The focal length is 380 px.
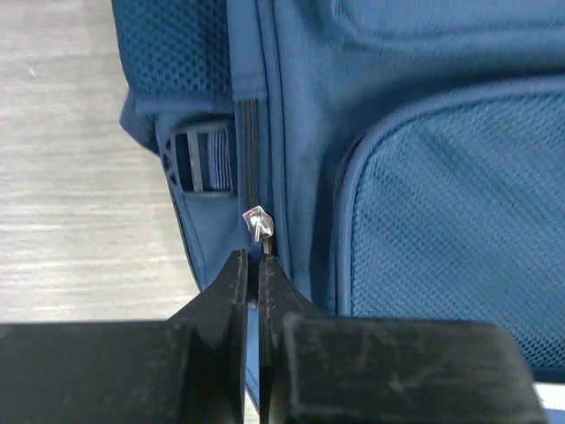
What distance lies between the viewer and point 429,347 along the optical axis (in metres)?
0.03

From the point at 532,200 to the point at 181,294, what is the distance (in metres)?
0.20

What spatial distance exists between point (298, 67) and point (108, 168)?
0.427 feet

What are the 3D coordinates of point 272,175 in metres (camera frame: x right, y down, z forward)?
(-0.004, -0.014, 0.147)

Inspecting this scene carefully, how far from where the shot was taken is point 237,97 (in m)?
0.14

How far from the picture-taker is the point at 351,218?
147 millimetres

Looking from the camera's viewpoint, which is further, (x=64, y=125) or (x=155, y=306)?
(x=155, y=306)

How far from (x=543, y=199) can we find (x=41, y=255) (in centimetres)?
26.3

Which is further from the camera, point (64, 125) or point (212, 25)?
point (64, 125)

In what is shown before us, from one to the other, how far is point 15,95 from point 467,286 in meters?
0.24

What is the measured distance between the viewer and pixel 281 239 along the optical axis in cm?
14.9

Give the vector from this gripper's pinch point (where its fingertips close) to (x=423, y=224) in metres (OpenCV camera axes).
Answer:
(0.067, -0.014, 0.000)

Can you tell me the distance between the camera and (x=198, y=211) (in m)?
0.17

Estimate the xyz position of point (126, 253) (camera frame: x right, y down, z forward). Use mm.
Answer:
(-98, 26, 232)

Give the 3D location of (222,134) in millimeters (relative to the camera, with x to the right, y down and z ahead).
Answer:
(-24, -31, 154)

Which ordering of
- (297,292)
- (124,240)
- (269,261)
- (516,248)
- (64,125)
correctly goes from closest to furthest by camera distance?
(297,292) → (269,261) → (516,248) → (64,125) → (124,240)

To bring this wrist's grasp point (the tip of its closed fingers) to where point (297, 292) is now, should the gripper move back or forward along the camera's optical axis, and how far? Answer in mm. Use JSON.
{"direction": "back", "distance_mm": 48}

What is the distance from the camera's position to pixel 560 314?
15.4 cm

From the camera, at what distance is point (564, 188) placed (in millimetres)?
148

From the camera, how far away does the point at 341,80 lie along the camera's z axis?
14.8cm

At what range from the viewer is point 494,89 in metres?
0.14

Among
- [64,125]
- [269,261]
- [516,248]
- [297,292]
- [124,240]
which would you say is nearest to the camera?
[297,292]

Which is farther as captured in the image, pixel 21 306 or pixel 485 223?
pixel 21 306

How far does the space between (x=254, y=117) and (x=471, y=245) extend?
0.10 meters

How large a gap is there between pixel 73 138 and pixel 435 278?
19.6 centimetres

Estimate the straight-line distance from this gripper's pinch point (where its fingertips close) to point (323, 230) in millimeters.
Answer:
33

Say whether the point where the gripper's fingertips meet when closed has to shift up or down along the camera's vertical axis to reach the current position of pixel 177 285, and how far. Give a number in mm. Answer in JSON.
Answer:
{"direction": "down", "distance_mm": 29}
